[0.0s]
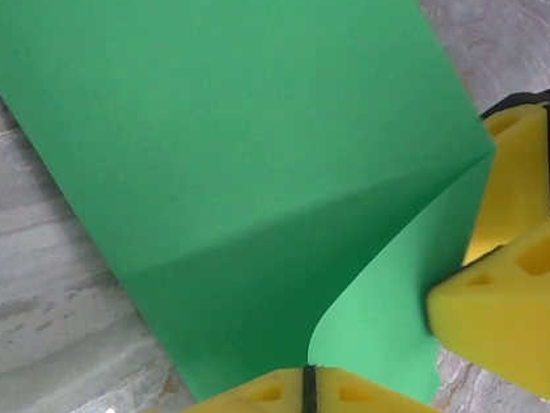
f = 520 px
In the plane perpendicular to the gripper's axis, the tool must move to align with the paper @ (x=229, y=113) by 17 mm left and 42 mm up.
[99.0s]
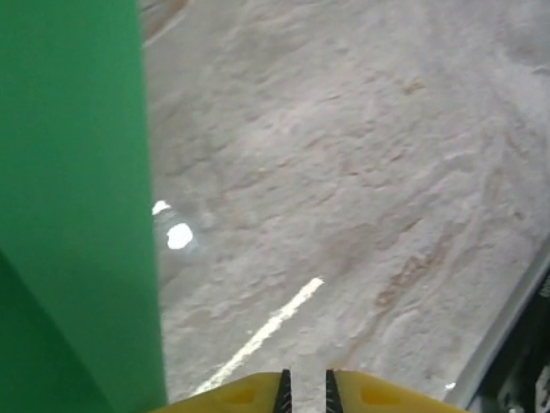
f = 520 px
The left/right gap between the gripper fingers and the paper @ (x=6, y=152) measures 43 mm left.
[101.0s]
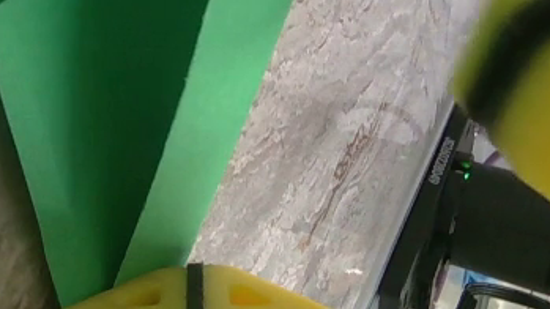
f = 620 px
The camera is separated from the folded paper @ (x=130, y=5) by 66 mm.
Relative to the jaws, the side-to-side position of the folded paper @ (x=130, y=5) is 7 mm left.
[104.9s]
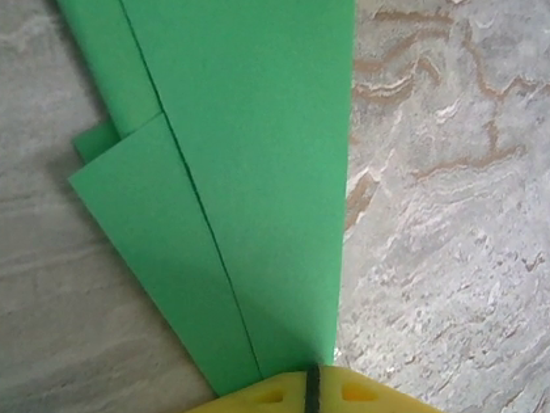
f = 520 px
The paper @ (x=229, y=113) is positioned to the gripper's left.
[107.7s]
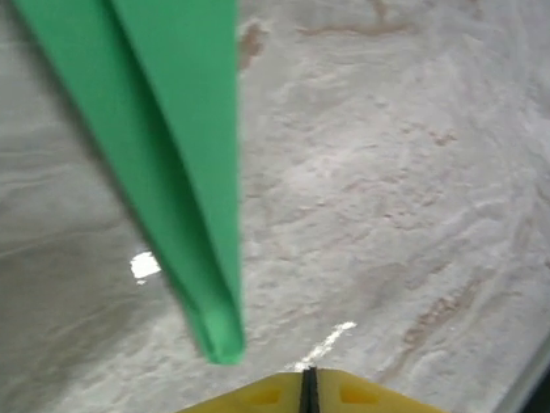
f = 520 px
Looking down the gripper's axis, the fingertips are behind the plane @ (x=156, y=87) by 25 mm.
